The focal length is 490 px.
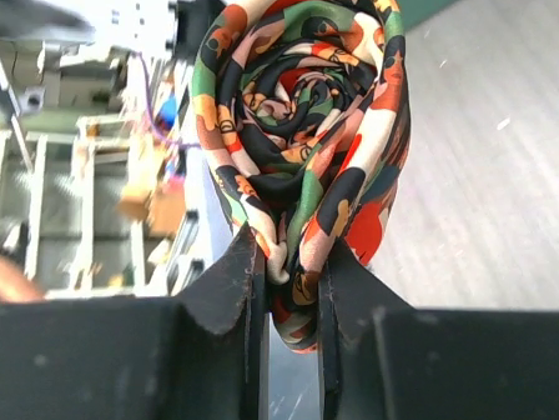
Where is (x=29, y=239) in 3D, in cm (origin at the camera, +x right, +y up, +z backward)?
(-189.8, -21.7, -382.6)

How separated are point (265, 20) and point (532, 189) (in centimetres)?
22.8

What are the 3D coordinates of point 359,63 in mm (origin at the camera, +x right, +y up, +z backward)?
(23, 41, -134)

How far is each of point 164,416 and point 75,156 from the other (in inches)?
176.95

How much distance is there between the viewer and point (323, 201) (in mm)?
108

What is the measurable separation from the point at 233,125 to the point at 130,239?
3995 millimetres

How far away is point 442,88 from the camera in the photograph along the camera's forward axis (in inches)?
14.30

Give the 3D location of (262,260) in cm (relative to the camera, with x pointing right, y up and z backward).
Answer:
(-0.4, -1.1, -11.1)

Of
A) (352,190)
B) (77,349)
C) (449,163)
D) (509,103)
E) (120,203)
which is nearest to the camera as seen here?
(77,349)

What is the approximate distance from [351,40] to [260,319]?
0.085m

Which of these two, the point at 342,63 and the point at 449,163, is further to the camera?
the point at 449,163

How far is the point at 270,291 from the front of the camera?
0.372 ft

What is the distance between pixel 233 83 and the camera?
131 mm

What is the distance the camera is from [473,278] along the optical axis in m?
0.337

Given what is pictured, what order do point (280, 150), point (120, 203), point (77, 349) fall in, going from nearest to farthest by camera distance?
1. point (77, 349)
2. point (280, 150)
3. point (120, 203)

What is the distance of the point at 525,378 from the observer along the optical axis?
0.032m

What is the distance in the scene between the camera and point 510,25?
0.996ft

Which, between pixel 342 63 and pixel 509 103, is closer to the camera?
pixel 342 63

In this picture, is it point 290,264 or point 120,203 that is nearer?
point 290,264

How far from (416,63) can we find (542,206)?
16.7cm

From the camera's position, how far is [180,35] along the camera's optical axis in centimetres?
58.8

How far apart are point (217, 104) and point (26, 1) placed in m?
0.172

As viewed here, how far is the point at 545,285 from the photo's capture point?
0.284 metres
